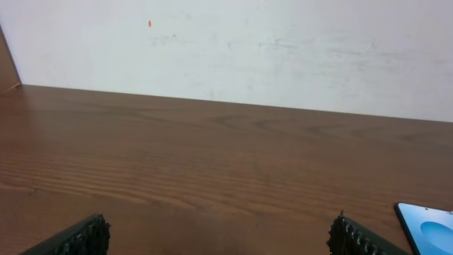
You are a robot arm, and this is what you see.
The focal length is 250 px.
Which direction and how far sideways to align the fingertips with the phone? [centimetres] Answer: Close to 26 centimeters right.
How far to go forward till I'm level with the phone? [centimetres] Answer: The phone is 16 centimeters ahead.
